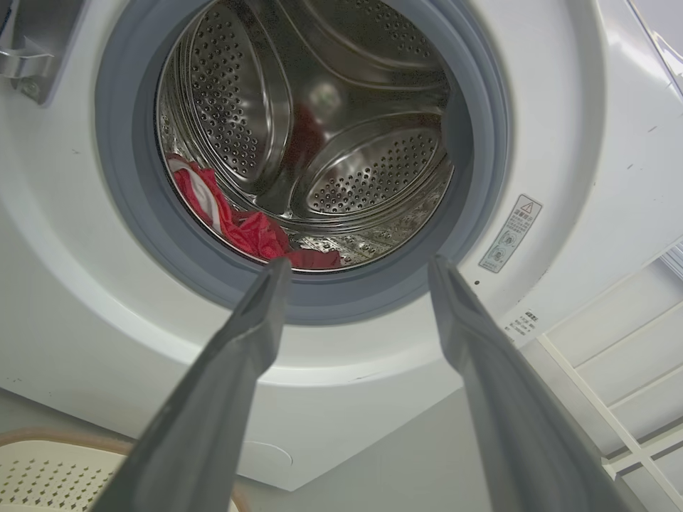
please estimate depth for the clothes seen at 247,232
Options: 18.1 inches | 10.2 inches
-> 18.1 inches
Which is farther out, the spot at 400,317 or the spot at 60,47?
Options: the spot at 60,47 | the spot at 400,317
-> the spot at 400,317
Can you see whether the spot at 398,269 or the spot at 203,118 is farther from the camera?
Options: the spot at 203,118 | the spot at 398,269
-> the spot at 203,118
Check: the spot at 455,213 nearer than 20 inches to camera?
Options: No | Yes
-> Yes
Need to know if the spot at 368,487 is further from the camera than the spot at 427,483.
Options: No | Yes
-> No
Estimate the distance that separates the clothes seen at 247,232 and the spot at 60,47.
Options: 2.8 inches | 10.1 inches | 19.0 inches | 5.4 inches
-> 10.1 inches
Please give distance of the spot at 427,483 from the spot at 203,118.
Options: 66.2 inches | 36.6 inches
-> 36.6 inches
